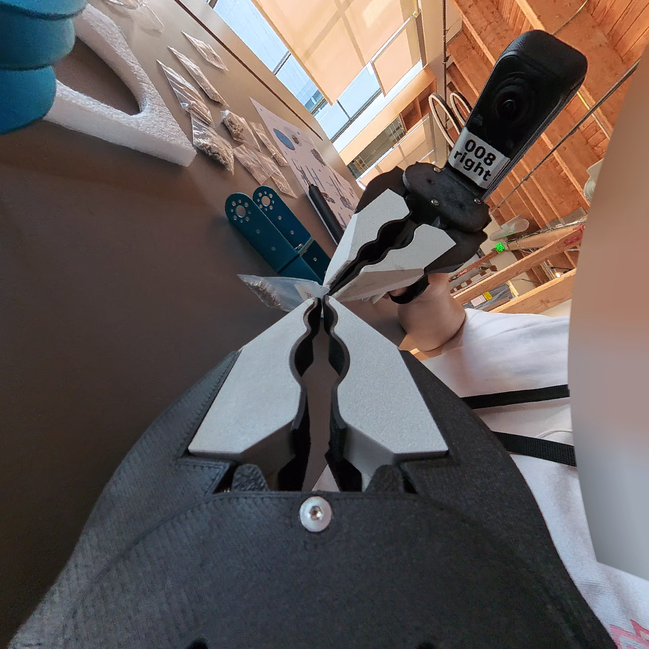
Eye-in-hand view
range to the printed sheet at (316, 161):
20.7in
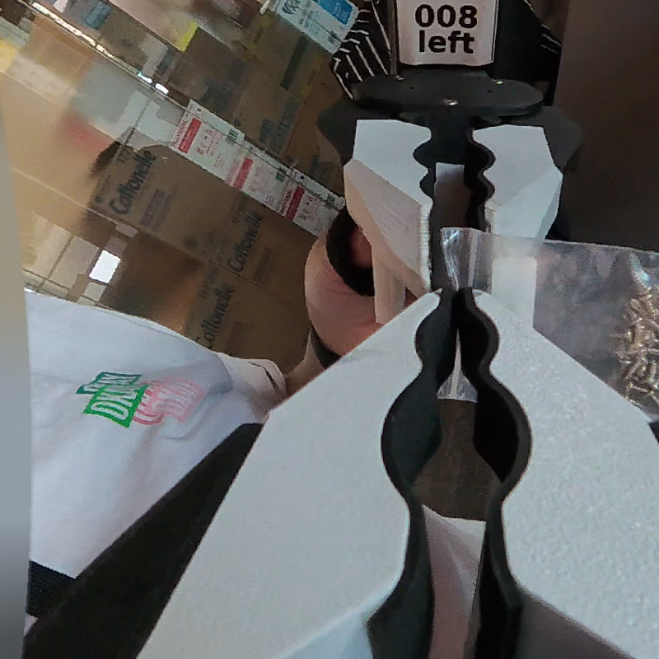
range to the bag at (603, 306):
5.2in
